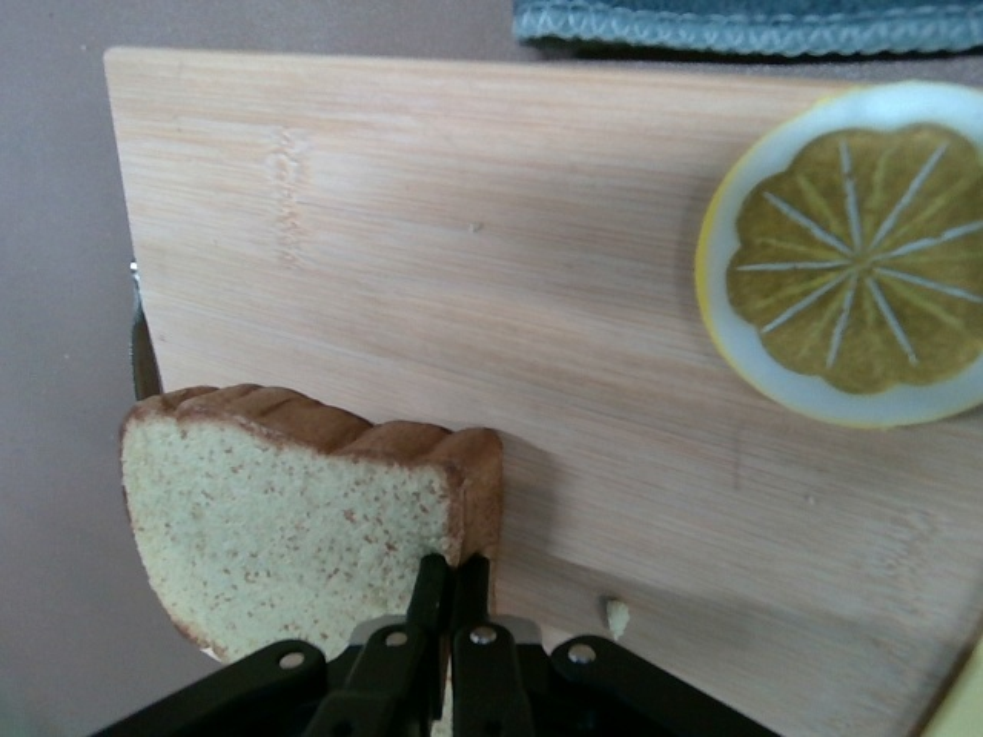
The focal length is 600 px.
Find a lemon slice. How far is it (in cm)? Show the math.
Pixel: (840, 249)
Edge pixels: (839, 97), (839, 423)
Size in pixels = 423 - 97 = 326 px
Real size ~ 5.8 cm
Distance = focal length * real size / size in pixels = 600 * 5.8 / 326 = 10.7 cm
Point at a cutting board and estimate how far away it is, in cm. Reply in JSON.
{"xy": [438, 241], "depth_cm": 14.2}
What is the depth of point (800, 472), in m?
0.12
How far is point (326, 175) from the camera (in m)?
0.15
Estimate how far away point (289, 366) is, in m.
0.18
